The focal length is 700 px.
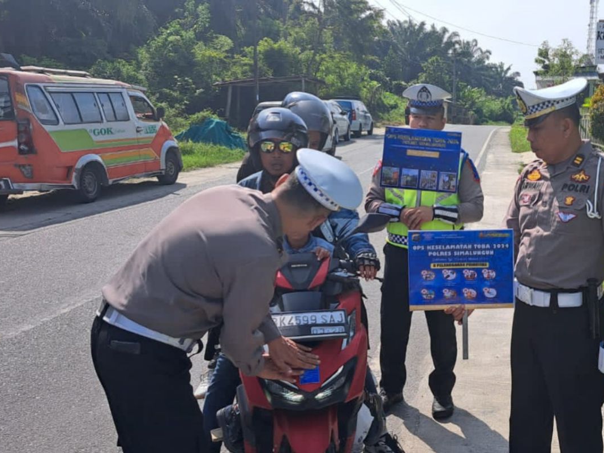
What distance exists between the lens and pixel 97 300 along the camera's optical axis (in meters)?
6.57

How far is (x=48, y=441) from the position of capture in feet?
12.9

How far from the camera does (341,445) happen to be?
9.70 ft

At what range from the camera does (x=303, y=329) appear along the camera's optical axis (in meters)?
2.78

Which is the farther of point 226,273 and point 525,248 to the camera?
point 525,248

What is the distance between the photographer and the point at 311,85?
121 feet

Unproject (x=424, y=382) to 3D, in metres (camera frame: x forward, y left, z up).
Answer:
(4.83, -0.85, -1.08)

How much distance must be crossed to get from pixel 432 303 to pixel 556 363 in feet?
2.08

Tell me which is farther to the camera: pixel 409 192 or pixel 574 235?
pixel 409 192

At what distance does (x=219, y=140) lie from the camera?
23555mm

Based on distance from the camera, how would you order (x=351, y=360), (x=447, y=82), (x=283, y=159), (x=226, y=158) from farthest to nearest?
(x=447, y=82), (x=226, y=158), (x=283, y=159), (x=351, y=360)

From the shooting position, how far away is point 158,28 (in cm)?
4311

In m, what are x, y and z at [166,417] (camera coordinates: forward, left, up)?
(2.53, 0.49, -0.69)

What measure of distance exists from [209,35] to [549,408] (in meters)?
42.7

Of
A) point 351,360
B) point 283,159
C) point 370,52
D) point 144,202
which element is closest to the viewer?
point 351,360

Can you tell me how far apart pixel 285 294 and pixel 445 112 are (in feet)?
6.19

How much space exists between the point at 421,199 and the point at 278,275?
4.24ft

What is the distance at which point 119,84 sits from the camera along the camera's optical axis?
13.6m

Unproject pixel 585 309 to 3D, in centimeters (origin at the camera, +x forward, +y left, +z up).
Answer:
(296, -121, -35)

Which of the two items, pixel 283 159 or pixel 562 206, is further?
pixel 283 159

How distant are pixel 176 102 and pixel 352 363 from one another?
32033 mm

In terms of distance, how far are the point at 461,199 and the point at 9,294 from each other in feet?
15.3

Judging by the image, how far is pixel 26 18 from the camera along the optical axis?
3299 centimetres
